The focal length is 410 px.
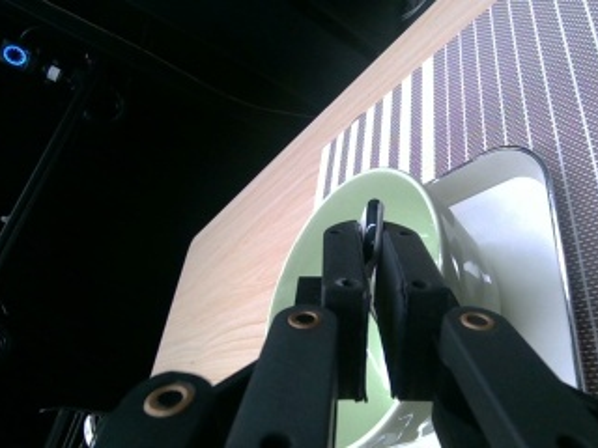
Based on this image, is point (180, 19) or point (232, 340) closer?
point (232, 340)

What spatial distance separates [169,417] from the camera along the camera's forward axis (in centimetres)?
5.3

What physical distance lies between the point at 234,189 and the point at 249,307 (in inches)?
48.11

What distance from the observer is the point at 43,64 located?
4.427 feet

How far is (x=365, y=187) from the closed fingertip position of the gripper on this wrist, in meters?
0.085

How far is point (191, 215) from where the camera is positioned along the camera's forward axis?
4.939 ft

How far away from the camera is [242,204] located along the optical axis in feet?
2.030

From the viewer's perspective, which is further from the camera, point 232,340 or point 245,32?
point 245,32

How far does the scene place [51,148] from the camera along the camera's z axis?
4.185 feet

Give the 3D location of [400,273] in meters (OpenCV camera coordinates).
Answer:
(0.020, 0.010, 0.080)

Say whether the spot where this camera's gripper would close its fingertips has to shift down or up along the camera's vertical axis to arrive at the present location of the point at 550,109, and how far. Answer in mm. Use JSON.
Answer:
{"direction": "up", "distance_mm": 64}

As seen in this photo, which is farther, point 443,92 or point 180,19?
point 180,19

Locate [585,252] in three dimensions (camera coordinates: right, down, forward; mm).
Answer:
(115, 12, 154)

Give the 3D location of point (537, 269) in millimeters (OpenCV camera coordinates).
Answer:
(102, 20, 167)

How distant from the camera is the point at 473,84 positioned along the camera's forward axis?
251mm

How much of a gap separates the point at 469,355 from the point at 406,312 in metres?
0.016

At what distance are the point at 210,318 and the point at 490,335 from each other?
51.9 centimetres

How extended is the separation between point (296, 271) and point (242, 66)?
1437mm

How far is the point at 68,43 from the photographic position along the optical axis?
1.381m

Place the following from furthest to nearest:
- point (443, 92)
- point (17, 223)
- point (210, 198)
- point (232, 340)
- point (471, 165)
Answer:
point (210, 198), point (17, 223), point (232, 340), point (443, 92), point (471, 165)

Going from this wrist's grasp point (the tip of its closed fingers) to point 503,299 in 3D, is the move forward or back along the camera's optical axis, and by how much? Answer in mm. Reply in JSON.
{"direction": "forward", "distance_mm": 64}

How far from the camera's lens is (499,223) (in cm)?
19.1

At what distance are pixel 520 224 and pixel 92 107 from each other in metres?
1.511

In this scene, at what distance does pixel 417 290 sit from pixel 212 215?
4.974ft

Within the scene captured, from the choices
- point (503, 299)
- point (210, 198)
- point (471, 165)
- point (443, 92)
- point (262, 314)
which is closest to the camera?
point (503, 299)

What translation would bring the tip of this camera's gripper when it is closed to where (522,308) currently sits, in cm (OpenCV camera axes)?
(7.8, 3.0, 5.5)

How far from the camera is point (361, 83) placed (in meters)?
0.401
